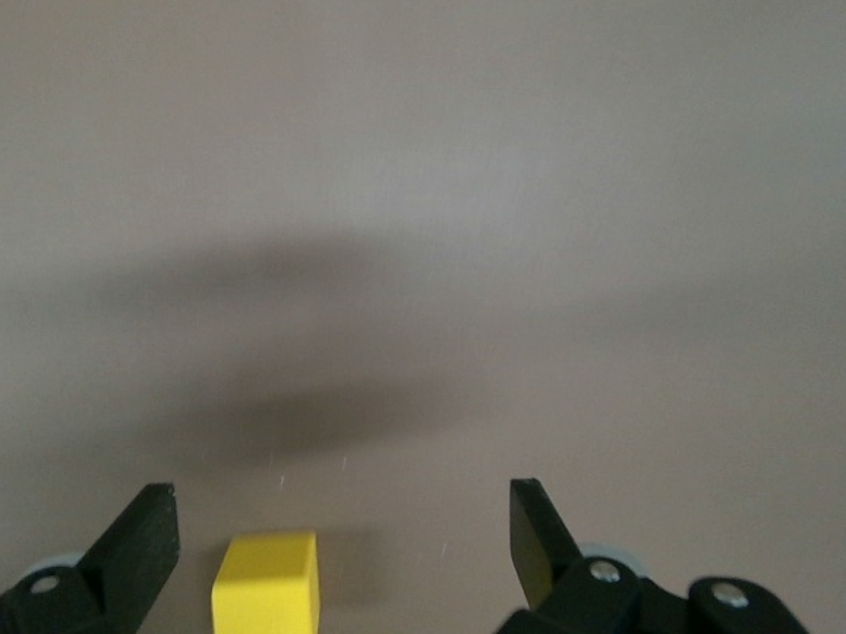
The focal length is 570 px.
Prompt: I want to know the distance between the gripper fingertips and the yellow cube.
Response: 16.7 cm

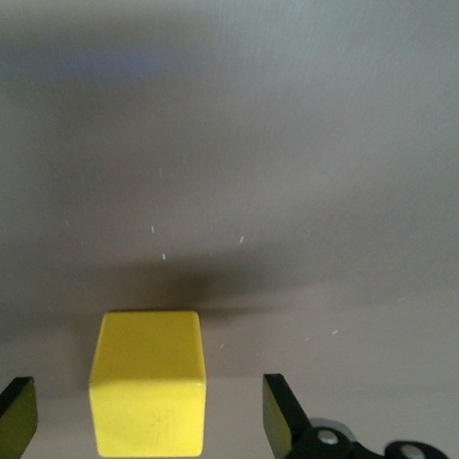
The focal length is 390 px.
Prompt: I want to know the distance between the gripper fingertips and the yellow cube.
Response: 0.8 cm

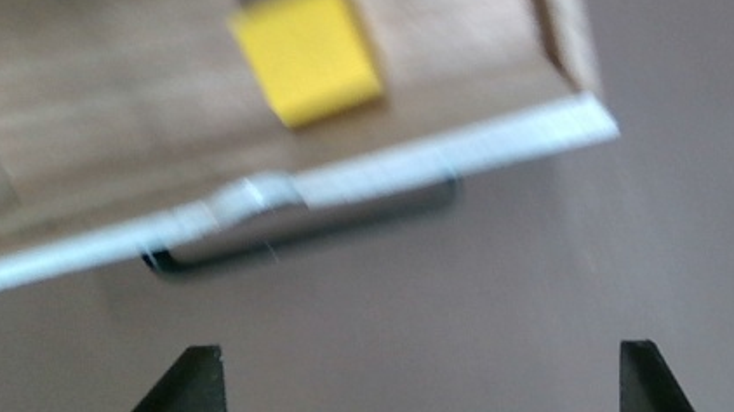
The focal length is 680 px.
Prompt: I want to know the distance between the gripper fingertips and the handle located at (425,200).
Response: 30.2 cm

